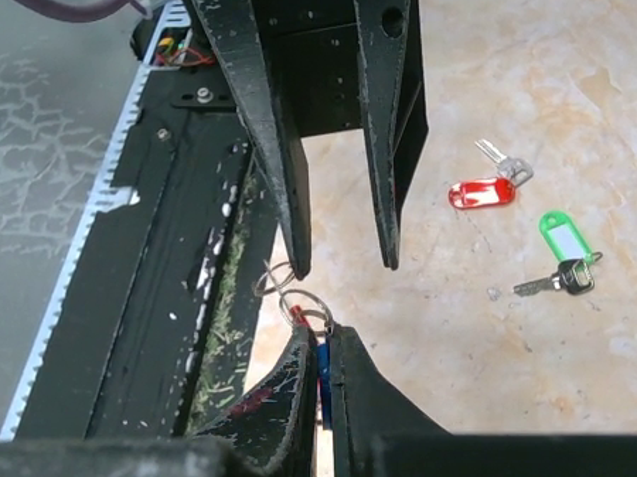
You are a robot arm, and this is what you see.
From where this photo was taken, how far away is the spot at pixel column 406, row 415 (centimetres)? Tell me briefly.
8.5 cm, roughly.
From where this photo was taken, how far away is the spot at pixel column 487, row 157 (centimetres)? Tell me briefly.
42.7 cm, roughly.
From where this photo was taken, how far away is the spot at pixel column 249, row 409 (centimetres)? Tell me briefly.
8.8 cm, roughly.
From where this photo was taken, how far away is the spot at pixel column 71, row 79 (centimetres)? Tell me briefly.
55.0 cm, roughly.
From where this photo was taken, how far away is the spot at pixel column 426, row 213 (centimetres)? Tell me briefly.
41.4 cm, roughly.
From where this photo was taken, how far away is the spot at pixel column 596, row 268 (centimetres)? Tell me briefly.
36.9 cm, roughly.
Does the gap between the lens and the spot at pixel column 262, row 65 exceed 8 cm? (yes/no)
Yes
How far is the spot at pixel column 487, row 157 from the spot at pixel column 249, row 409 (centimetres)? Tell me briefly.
approx 37.8 cm
